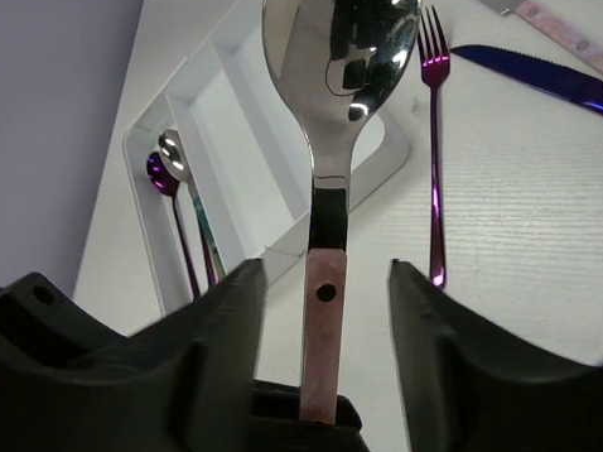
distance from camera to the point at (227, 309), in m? That's 0.105 m.
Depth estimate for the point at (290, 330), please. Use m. It's about 0.409 m away.
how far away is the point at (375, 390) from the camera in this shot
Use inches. That's 13.7 in.
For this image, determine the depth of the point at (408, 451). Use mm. I'd say 323 mm.
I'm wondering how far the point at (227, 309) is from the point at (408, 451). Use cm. Estimated: 26.6 cm.
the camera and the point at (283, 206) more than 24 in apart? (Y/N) N
